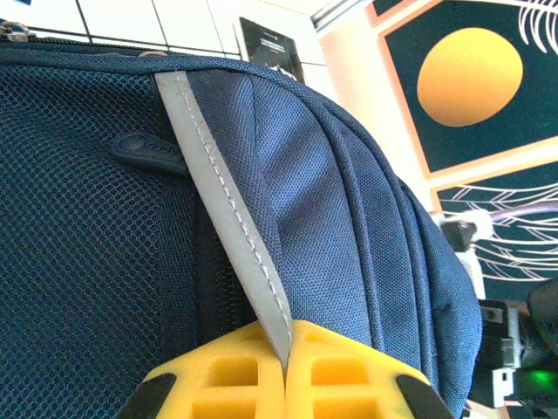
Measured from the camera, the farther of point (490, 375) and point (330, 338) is point (490, 375).
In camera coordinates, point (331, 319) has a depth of 10.4 centimetres.
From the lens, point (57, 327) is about 9.1 centimetres away.
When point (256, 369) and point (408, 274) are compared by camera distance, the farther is point (408, 274).
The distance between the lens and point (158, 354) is 9.3 centimetres.
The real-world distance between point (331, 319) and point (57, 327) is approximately 7.6 centimetres.
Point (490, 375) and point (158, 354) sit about 21.9 centimetres from each other.
